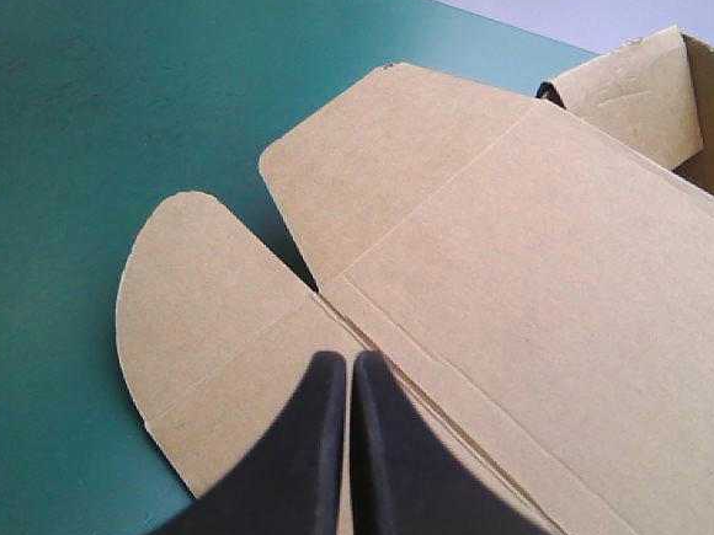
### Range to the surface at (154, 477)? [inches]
10.3in

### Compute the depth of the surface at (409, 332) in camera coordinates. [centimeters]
30.6cm

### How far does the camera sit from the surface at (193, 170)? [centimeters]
40.1cm

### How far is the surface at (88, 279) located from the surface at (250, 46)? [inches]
11.5in

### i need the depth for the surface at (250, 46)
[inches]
20.8in

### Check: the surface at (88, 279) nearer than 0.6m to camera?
Yes

